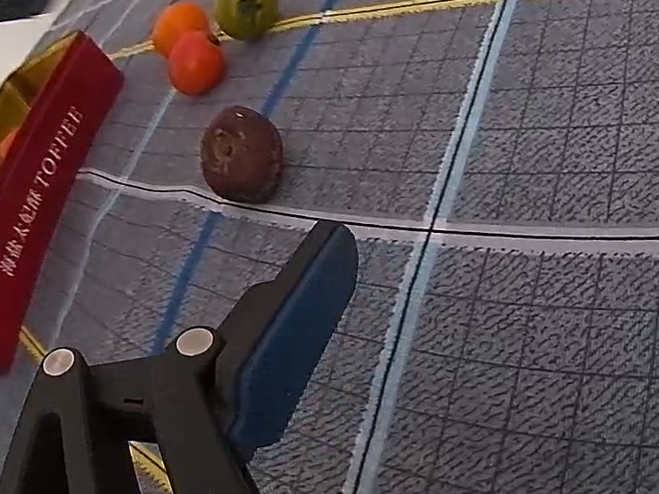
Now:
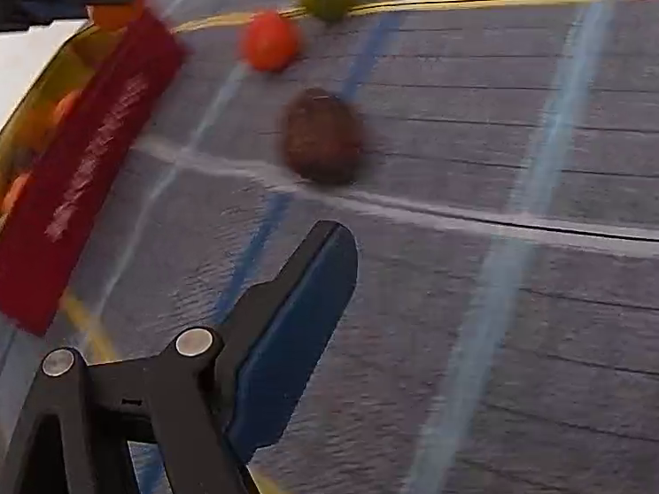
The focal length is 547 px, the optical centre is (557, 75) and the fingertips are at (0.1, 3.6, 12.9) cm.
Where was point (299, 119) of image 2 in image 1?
[225, 138]
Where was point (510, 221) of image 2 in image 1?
[426, 227]
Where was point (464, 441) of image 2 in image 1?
[389, 448]
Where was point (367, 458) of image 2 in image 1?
[304, 469]
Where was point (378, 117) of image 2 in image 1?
[299, 131]
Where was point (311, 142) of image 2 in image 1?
[236, 161]
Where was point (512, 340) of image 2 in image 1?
[429, 345]
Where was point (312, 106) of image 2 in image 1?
[236, 125]
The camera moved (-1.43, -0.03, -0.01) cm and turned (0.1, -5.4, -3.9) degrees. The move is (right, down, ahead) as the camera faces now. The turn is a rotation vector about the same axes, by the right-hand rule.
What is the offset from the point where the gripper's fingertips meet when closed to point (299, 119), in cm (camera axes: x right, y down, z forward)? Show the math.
In image 1: (225, 138)
Lens distortion: too large to triangulate
Depth by eye ≈ 18.9 cm
Right of the camera ≈ -9.7 cm
Down from the camera ≈ 1.6 cm
Offset = (right, down, depth) - fingertips = (-9.7, 1.6, 18.9) - (0.1, 3.6, 12.9) = (-9.8, -2.0, 6.0) cm
Between the fingers? no
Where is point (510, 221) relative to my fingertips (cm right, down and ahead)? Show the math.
In image 1: (426, 227)
Lens distortion: too large to triangulate
Depth by eye ≈ 16.5 cm
Right of the camera = (x - centre x) * depth / focal length = (510 - 557) * 16.5 / 547 = -1.4 cm
Down from the camera = (y - centre y) * depth / focal length = (221 - 75) * 16.5 / 547 = 4.4 cm
Offset = (right, down, depth) - fingertips = (-1.4, 4.4, 16.5) - (0.1, 3.6, 12.9) = (-1.5, 0.8, 3.6) cm
Between the fingers? no
